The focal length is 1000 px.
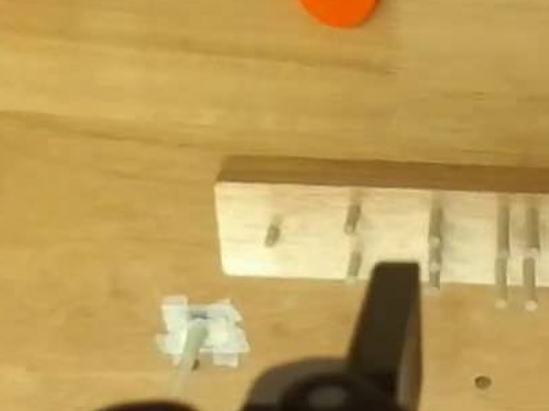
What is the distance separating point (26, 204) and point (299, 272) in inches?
5.49

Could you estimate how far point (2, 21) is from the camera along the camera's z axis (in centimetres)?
49.1

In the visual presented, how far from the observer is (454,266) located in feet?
1.630

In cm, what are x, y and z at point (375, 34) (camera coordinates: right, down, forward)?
(4.6, -7.9, 46.1)

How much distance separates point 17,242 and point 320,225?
0.159 metres

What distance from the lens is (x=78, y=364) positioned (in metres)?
0.582

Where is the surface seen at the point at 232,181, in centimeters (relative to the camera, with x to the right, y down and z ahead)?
(-1.9, -1.2, 49.5)

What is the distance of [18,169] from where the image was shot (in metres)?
0.528

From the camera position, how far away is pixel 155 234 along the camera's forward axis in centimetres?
53.4

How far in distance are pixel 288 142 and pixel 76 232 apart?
121 mm

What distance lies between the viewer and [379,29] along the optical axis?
0.459 metres

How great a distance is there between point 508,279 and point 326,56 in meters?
0.145

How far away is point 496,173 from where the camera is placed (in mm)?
480

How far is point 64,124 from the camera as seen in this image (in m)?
0.511

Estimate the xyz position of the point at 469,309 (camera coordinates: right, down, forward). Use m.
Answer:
(0.102, 0.056, 0.524)

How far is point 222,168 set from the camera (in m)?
0.507

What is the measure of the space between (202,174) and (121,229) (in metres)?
0.054

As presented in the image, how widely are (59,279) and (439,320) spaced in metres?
0.198
